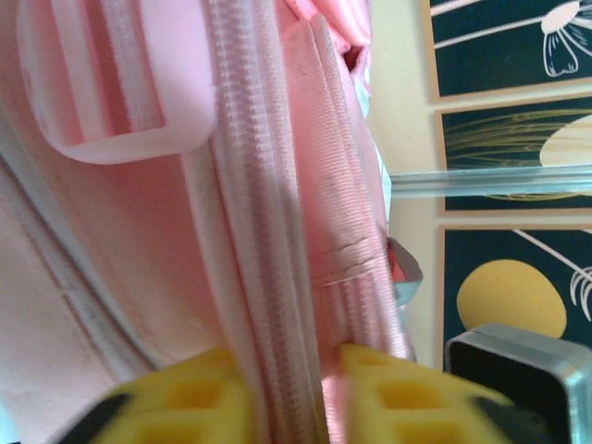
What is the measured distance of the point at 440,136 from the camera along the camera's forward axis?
2.195 feet

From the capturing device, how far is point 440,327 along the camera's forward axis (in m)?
0.729

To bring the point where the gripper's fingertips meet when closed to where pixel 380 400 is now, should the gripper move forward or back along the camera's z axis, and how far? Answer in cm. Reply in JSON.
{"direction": "back", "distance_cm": 3.1}

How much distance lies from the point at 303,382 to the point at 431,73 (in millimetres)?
551

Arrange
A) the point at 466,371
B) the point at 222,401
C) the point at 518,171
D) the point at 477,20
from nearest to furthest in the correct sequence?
the point at 222,401
the point at 466,371
the point at 477,20
the point at 518,171

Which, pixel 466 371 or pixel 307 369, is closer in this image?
pixel 307 369

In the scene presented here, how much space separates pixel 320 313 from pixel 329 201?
0.088 feet

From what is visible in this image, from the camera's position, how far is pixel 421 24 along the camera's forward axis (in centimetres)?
44.7

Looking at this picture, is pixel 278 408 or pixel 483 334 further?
pixel 483 334

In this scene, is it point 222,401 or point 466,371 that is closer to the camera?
point 222,401

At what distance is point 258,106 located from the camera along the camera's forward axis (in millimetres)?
67

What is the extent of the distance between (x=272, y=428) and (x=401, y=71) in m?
0.547

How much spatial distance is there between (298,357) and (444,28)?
49.9cm

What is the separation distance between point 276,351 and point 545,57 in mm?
574

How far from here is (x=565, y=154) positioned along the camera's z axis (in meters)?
0.672

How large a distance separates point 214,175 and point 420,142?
69.6 centimetres

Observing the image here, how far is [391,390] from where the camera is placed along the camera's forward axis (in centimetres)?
6.8

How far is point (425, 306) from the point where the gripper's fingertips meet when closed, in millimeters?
724

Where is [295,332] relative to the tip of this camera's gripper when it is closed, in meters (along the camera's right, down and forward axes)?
(-0.001, -0.013, -0.023)

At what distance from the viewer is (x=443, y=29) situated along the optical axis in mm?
451

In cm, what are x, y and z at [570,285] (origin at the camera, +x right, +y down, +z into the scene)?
(51.3, 11.4, 67.3)

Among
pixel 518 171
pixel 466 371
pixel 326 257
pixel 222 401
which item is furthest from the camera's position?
pixel 518 171

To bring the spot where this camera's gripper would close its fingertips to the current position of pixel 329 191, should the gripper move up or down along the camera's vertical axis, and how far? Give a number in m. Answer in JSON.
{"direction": "up", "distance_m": 0.042}

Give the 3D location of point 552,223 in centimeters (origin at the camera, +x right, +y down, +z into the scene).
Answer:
(51.0, -0.1, 71.4)

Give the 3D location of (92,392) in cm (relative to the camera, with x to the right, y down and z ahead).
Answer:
(-6.6, 5.5, 11.9)

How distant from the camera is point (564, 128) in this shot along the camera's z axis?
600 millimetres

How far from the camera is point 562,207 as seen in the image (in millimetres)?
716
